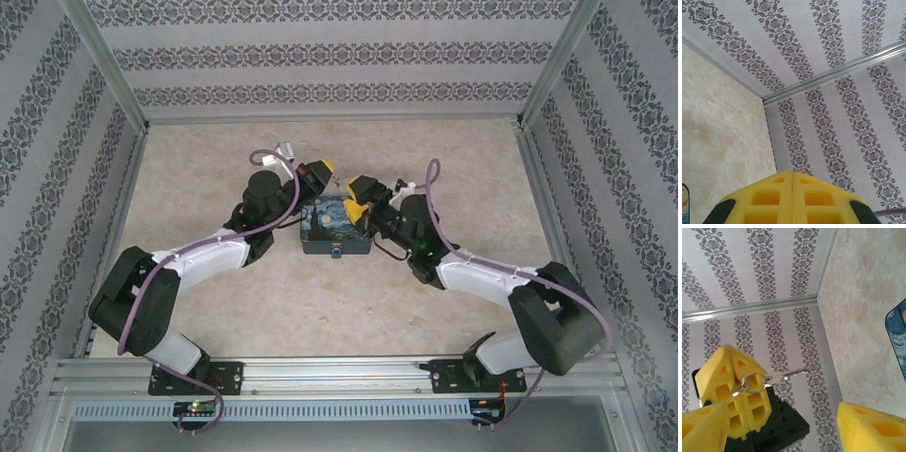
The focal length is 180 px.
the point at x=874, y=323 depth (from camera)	38.7 centimeters
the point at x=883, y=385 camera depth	39.1 centimeters
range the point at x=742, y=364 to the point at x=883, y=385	35.3 centimeters
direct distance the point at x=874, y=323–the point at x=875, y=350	5.7 centimeters
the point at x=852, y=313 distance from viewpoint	48.1 centimeters
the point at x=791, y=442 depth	15.0 centimeters
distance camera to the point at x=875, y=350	40.0 centimeters
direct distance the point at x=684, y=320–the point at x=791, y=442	81.6 centimeters
